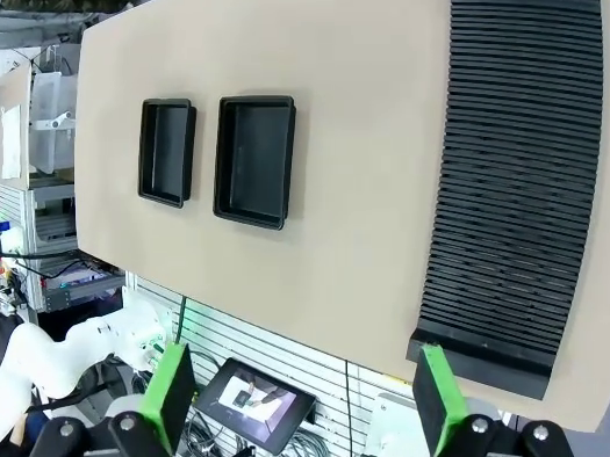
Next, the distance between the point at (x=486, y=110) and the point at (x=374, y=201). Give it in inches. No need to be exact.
7
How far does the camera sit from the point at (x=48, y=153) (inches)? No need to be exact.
72
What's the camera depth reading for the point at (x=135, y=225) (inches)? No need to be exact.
33
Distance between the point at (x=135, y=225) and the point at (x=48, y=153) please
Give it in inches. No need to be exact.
56
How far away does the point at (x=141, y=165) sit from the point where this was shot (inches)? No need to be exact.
30
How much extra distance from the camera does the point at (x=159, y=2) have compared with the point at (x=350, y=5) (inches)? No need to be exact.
8
